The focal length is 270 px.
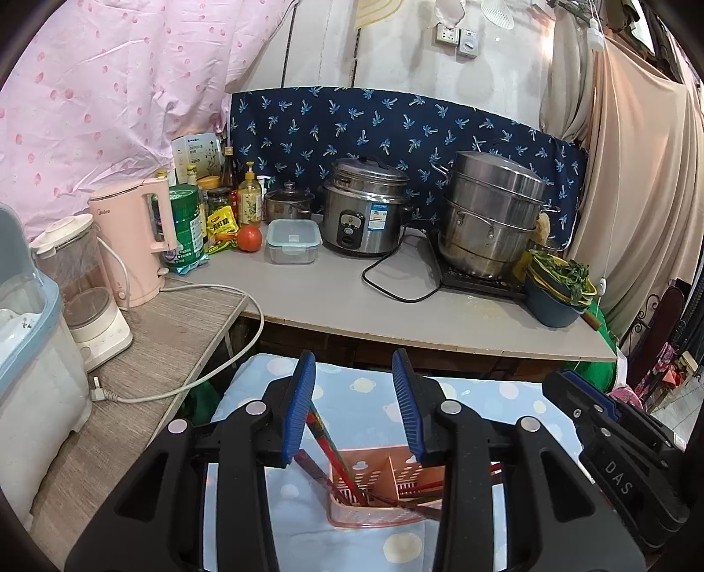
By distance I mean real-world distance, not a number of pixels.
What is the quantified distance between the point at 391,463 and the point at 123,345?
0.452 metres

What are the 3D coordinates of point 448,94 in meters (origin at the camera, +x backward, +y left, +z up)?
(-0.821, -0.375, 0.748)

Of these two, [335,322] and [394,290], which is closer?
[335,322]

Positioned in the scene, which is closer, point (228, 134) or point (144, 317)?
point (144, 317)

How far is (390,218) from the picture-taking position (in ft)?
2.452

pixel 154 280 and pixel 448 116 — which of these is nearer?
pixel 154 280

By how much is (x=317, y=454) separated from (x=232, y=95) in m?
1.180

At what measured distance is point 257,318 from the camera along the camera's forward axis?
532 millimetres

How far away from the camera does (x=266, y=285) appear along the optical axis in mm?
618

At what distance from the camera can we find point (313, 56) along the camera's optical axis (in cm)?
78.6

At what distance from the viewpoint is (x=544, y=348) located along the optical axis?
0.539 m

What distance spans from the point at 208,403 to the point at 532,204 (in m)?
0.966

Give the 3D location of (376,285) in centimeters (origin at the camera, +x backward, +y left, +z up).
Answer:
(-68.5, -5.9, 0.0)

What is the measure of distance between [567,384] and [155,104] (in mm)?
976

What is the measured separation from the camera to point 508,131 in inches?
29.98

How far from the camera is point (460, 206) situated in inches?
25.25

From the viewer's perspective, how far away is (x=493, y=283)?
0.689 meters
